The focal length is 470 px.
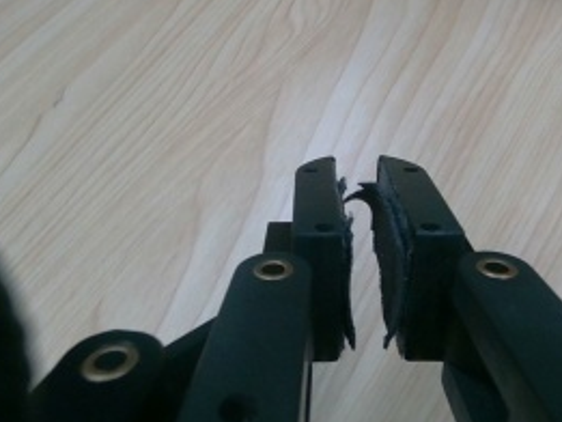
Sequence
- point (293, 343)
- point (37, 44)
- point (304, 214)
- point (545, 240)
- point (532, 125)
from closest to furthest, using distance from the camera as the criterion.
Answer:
1. point (293, 343)
2. point (304, 214)
3. point (545, 240)
4. point (532, 125)
5. point (37, 44)

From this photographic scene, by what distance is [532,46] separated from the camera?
0.591ft

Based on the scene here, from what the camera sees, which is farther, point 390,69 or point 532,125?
point 390,69

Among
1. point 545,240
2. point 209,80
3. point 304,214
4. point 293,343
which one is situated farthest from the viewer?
point 209,80

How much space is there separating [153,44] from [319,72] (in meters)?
0.089

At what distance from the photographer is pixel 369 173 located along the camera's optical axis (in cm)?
16.8

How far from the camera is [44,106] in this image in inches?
8.95

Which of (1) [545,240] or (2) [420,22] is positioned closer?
(1) [545,240]

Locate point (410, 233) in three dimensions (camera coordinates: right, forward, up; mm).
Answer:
(23, 82, -4)

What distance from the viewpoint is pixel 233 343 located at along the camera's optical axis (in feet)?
0.202

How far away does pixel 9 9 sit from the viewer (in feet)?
0.919

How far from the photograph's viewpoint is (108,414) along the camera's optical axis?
5.4cm

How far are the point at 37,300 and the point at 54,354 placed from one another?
24 millimetres

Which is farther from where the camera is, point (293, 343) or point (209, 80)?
point (209, 80)

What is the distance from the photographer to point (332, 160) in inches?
4.57

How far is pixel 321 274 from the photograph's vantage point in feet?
0.273

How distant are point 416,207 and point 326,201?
0.058ft

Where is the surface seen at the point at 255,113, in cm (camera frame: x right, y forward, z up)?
(-1.0, 19.5, 4.1)

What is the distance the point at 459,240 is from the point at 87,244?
0.472ft

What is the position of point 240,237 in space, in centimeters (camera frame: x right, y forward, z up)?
(-1.4, 16.5, -0.9)

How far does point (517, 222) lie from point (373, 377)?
6.8cm

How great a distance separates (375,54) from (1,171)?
0.552 ft

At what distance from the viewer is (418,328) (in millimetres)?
83
